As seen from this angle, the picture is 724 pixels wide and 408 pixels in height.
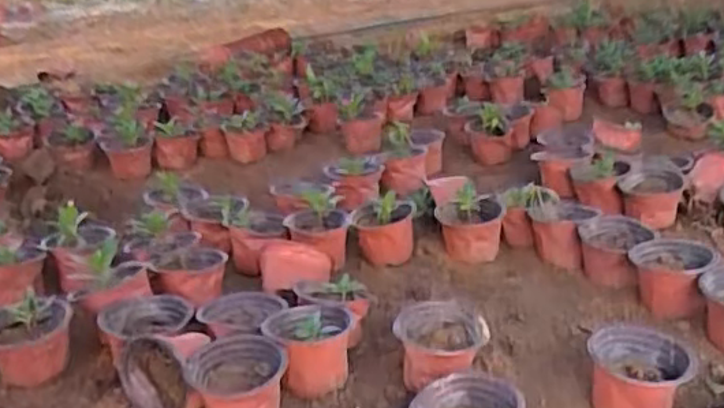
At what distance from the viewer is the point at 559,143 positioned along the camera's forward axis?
143.7cm

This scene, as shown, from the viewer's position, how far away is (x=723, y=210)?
118.2cm

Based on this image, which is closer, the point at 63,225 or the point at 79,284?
the point at 79,284

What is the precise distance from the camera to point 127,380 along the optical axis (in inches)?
33.48

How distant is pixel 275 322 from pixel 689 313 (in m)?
0.491

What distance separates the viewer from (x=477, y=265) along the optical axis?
1.120m

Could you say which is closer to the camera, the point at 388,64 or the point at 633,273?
the point at 633,273

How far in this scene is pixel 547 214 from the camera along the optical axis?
112.9 cm

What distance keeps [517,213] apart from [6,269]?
70.8 cm

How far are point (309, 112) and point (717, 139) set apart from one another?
2.747 feet

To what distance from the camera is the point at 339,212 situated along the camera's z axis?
115.1 cm

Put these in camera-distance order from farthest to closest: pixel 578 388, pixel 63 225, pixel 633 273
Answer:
pixel 63 225 > pixel 633 273 > pixel 578 388

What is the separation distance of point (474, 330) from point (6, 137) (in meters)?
1.300

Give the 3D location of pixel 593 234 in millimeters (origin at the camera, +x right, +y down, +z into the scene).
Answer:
(313, 41, 1051)

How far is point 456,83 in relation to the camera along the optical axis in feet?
6.427

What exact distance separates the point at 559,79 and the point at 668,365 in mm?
1106

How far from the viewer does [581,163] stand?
1280 millimetres

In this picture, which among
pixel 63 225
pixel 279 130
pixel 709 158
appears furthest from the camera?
pixel 279 130

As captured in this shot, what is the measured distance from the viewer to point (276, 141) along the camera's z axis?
1748 millimetres

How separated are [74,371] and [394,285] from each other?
43.2 centimetres

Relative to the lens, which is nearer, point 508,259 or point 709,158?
point 508,259

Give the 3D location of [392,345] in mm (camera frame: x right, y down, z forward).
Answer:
(37, 170, 933)

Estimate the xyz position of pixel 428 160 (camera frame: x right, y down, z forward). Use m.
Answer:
(0.122, -0.080, 1.425)
